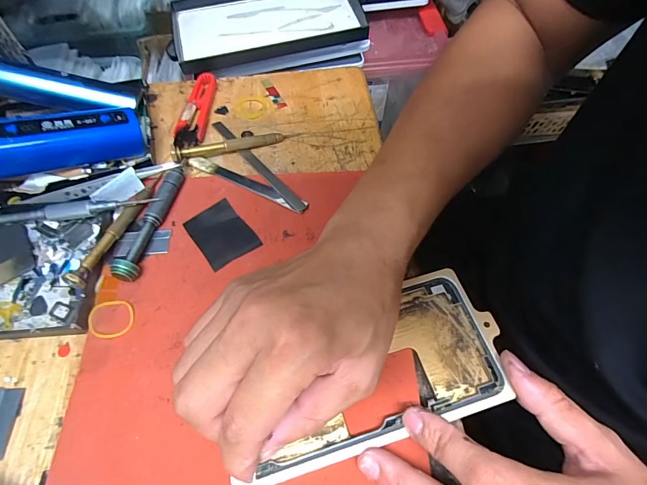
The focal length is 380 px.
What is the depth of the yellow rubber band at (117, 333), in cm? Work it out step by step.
Edge pixels: (88, 319), (134, 319)
Actual size across the line of sight ≈ 3.0 cm
Size in the image = 134 - 88 = 46 px
Distance from the camera = focal length * actual size / size in the image = 380 * 3.0 / 46 = 24.8 cm
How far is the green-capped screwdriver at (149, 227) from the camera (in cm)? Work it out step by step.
Edge pixels: (184, 169), (118, 279)
Actual size across the line of sight ≈ 9.2 cm
Size in the image = sqrt((184 - 118)^2 + (279 - 169)^2) = 128 px
Distance from the camera = focal length * actual size / size in the image = 380 * 9.2 / 128 = 27.3 cm
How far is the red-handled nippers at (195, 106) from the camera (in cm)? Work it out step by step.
Edge pixels: (205, 72), (185, 147)
Actual size across the line of sight ≈ 7.0 cm
Size in the image = sqrt((205 - 185)^2 + (147 - 72)^2) = 78 px
Distance from the camera = focal length * actual size / size in the image = 380 * 7.0 / 78 = 34.1 cm
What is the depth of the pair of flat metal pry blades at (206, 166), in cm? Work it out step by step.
Edge pixels: (213, 123), (307, 208)
Actual size across the line of sight ≈ 10.1 cm
Size in the image = sqrt((307 - 213)^2 + (208 - 123)^2) = 127 px
Distance from the camera = focal length * actual size / size in the image = 380 * 10.1 / 127 = 30.2 cm
